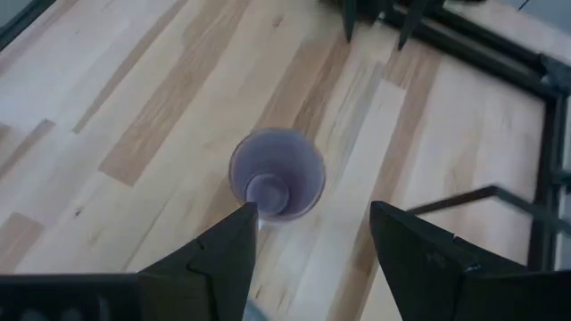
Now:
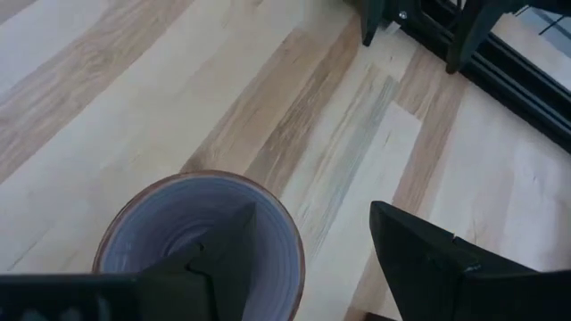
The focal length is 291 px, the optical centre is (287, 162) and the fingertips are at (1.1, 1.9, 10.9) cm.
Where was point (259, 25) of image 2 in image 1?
[280, 40]
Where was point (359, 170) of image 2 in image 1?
[361, 131]
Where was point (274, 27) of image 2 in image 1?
[290, 39]
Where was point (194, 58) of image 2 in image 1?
[242, 69]
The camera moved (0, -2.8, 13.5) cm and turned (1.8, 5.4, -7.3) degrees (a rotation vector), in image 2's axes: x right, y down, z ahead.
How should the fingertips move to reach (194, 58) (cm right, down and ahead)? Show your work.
Match in image 1: (242, 69)
Lens distortion: small
Without the rotation = (242, 69) rotated by (-1.8, -5.4, 7.3) degrees = (226, 71)
Shift in x = 226 − 194 = 32 px
Pixels from centre = 226 − 287 = -61 px
Depth = (focal length × move right − pixels from centre × move ahead) ÷ shift = (291 × 0 − (-61) × 13.5) ÷ 32 = (0 − (-823.5)) ÷ 32 = 823.5 ÷ 32 = 25.7 cm
Right of the camera = (x − centre x) × depth ÷ focal length = (194 − 287) × 25.7 ÷ 291 = -8.2 cm
Down from the camera = (y − centre y) × depth ÷ focal length = (58 − 162) × 25.7 ÷ 291 = -9.2 cm
From the fingertips = (right, down, depth) − fingertips = (-8.2, -9.2, 25.7) − (1.1, 1.9, 10.9) = (-9.3, -11.1, 14.8) cm
If I closed now, would that point be between the fingertips? no
